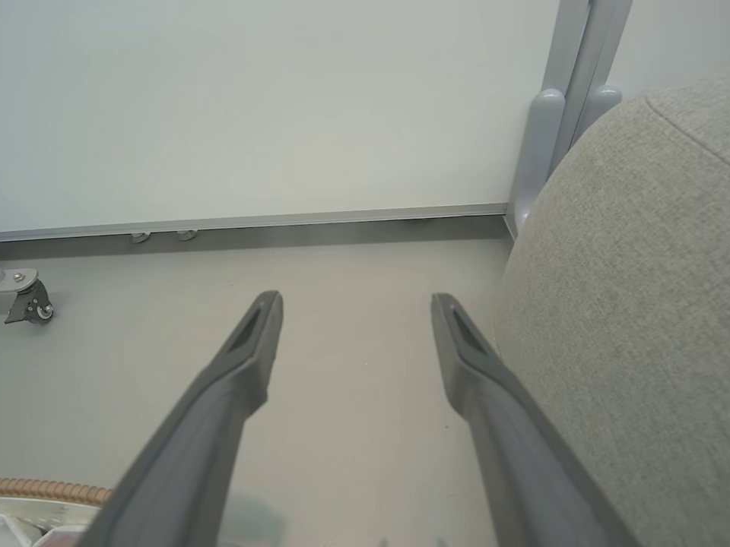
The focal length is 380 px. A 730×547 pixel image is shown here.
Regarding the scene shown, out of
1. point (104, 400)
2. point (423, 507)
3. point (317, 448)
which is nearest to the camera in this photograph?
point (423, 507)

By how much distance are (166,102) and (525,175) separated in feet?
1.535

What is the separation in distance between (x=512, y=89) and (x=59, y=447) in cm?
66.9

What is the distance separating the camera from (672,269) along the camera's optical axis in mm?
150

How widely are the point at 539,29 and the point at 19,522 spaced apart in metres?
0.645

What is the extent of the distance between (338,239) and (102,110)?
0.372 meters

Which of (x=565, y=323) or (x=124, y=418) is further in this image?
(x=124, y=418)

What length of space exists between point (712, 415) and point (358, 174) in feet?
1.472

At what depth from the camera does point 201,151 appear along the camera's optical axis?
0.489m

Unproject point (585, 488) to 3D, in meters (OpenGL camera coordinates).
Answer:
(0.034, -0.033, -0.059)

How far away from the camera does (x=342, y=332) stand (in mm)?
488

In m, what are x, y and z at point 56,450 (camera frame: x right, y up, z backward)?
(-0.352, -0.204, -0.395)

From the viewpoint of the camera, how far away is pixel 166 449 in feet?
0.203

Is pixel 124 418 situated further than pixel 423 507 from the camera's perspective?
Yes

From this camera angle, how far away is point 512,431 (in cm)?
6.9

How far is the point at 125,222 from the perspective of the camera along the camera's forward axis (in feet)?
1.872

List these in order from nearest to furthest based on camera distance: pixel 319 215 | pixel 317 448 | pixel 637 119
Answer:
pixel 637 119 → pixel 317 448 → pixel 319 215

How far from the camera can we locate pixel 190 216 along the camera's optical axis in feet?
1.844

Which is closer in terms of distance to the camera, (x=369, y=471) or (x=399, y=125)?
(x=369, y=471)

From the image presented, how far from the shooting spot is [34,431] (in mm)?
412

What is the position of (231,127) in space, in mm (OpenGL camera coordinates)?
(-171, 188, -468)

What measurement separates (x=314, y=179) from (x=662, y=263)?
0.431 m

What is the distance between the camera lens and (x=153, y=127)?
0.465 m
